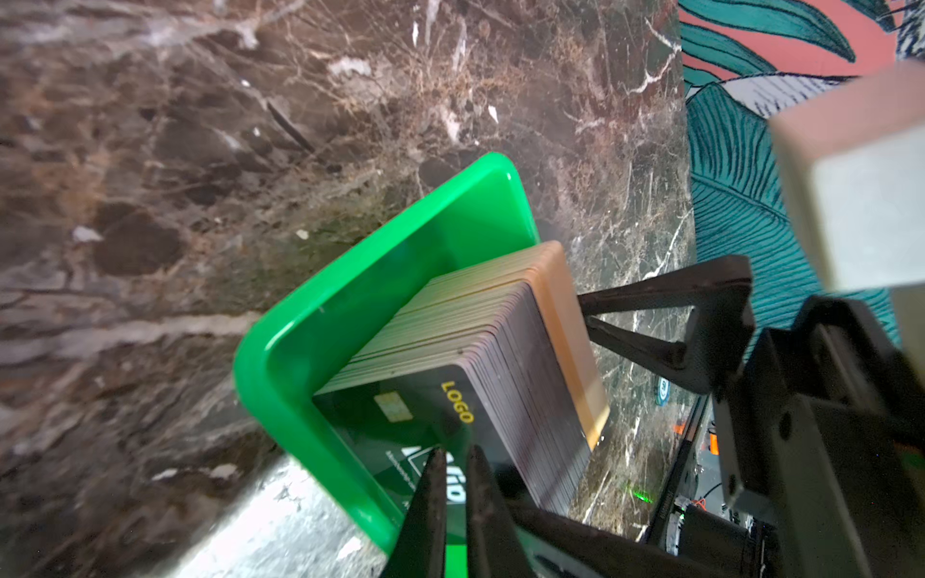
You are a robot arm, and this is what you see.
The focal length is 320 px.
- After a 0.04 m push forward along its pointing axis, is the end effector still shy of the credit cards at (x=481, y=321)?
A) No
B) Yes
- A)
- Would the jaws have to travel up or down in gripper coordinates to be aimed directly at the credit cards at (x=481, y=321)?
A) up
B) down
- A)
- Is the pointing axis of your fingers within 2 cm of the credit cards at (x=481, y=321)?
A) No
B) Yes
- A)
